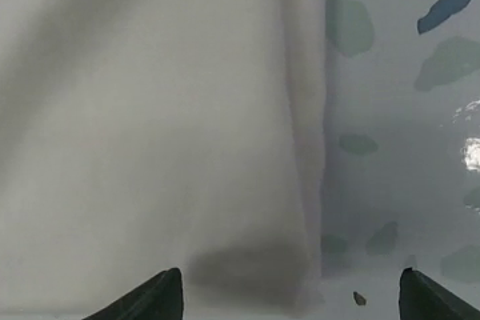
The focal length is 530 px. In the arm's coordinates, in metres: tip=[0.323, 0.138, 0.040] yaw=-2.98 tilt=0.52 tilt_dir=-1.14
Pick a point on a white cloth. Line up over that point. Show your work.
White cloth: at (92, 68)
Where the gripper would land: (303, 243)
Offset right in the image ≈ -0.064 m
Offset up in the image ≈ 0.055 m
Image right, in the arm's axes = (cos(yaw), sin(yaw)) = (cos(-2.98), sin(-2.98)) = (-0.987, -0.161)
Image up, in the arm's axes = (-sin(yaw), cos(yaw)) = (0.161, -0.987)
Move = offset right × image right + offset up × image up = -0.064 × (-0.987, -0.161) + 0.055 × (0.161, -0.987) = (0.072, -0.044) m
New position = tip + move = (0.323, 0.138) + (0.072, -0.044) = (0.395, 0.094) m
Distance to move = √(0.072² + (-0.044)²) = 0.084 m
Lined up to begin with (within 0.02 m)? 0.084 ≥ 0.02, so no
